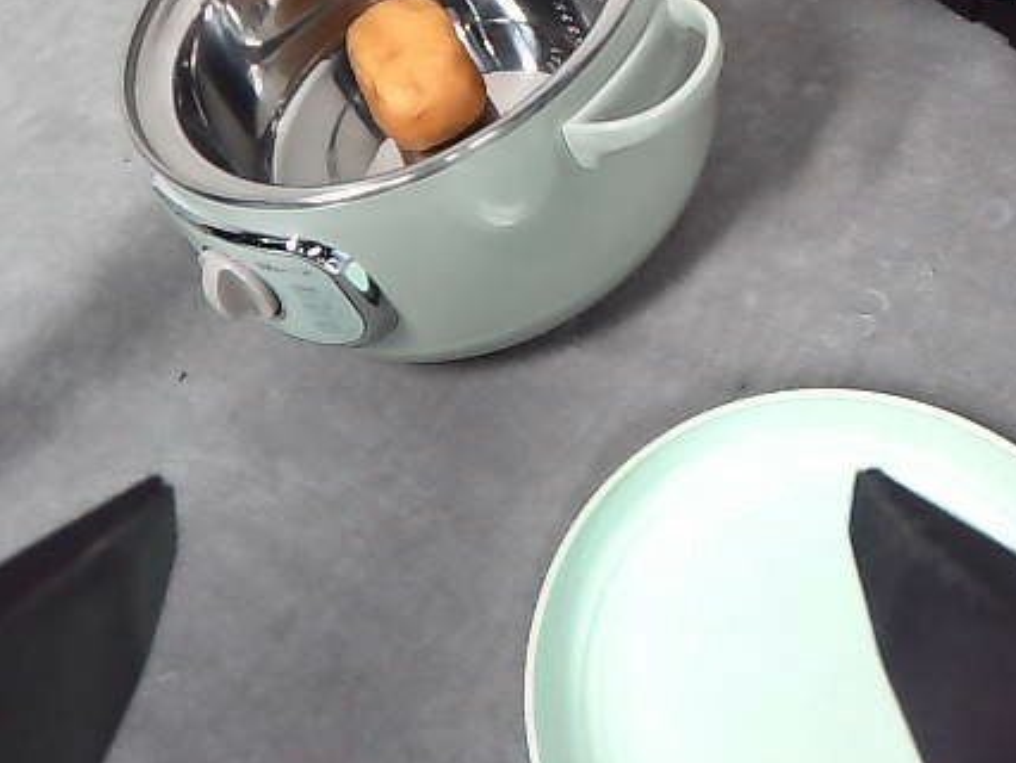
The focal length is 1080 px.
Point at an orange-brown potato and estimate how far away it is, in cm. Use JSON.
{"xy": [416, 75], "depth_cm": 46.5}
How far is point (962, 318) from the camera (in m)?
0.424
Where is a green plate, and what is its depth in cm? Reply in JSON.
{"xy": [709, 687], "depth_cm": 37.0}
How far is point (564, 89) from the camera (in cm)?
37.9
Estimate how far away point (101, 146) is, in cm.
66.7
